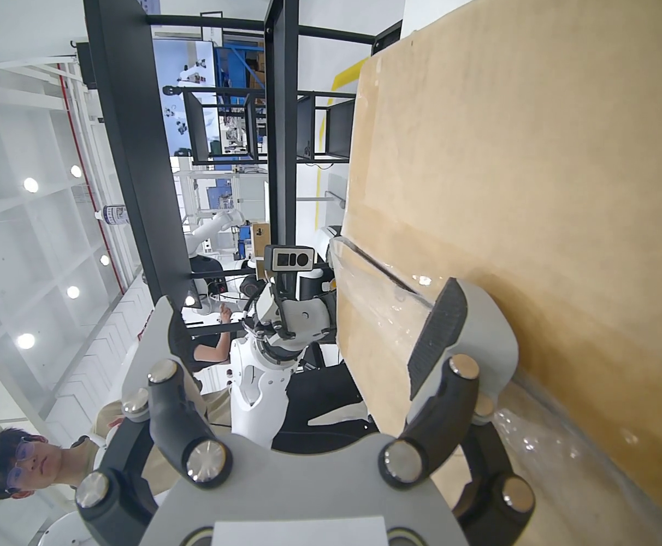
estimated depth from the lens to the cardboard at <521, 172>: 0.082 metres
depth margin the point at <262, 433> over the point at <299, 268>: 0.073 metres
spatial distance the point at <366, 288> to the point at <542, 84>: 0.133 metres
